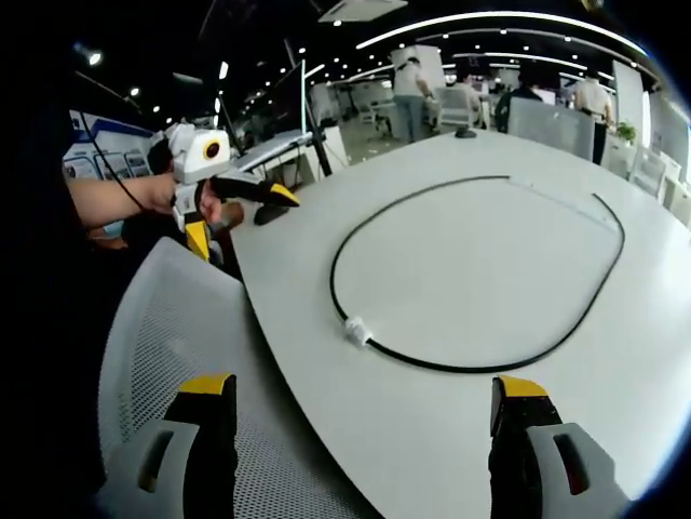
Q: From where this photo was taken, how far away is the surface at (415, 277) in millimeters?
A: approx. 285mm
Q: does the surface at (486, 386) sit closer to the lens than the surface at (456, 213) does
True or false?
A: true
Q: Give an estimate of the distance between the surface at (486, 386) and the surface at (341, 331). Measure in millimeters.
A: approx. 165mm
Q: What's the as-the-crow-flies distance from the surface at (404, 332) to the surface at (366, 136) in millimeters?
A: approx. 4950mm
Q: How much more remote from the camera is the surface at (366, 136) than the surface at (404, 332) in millimeters?
A: approx. 4033mm
Q: What's the depth to the surface at (205, 191) in millimeters?
A: approx. 249mm
Q: How far is the surface at (341, 331) from where the picture was taken in millimeters?
A: approx. 251mm
Q: For the log: distance between the surface at (415, 277) and the surface at (456, 213) in millimeters?
A: approx. 171mm
